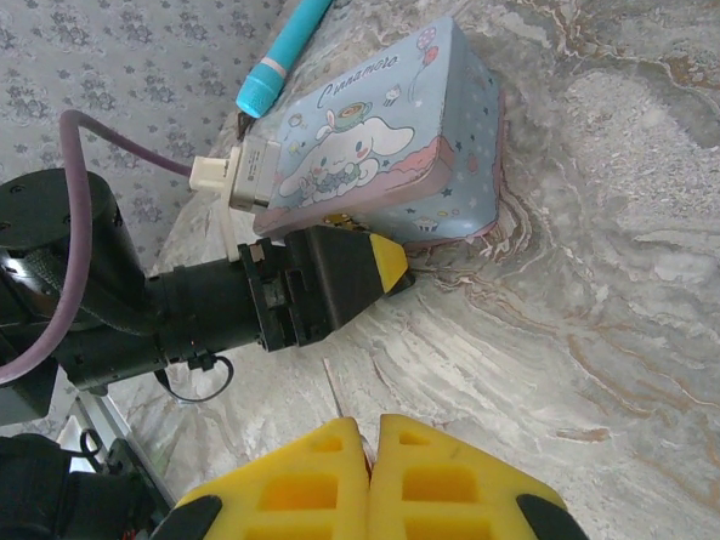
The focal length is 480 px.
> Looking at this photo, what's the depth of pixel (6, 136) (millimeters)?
Roughly 608 millimeters
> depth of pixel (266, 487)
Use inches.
Roughly 2.7 inches
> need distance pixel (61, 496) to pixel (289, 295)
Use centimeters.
Roughly 31.4 centimeters
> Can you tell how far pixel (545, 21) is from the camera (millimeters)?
Roughly 347 millimeters
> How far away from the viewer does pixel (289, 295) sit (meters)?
Roughly 0.257 meters
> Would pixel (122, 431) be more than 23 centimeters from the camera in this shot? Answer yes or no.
Yes
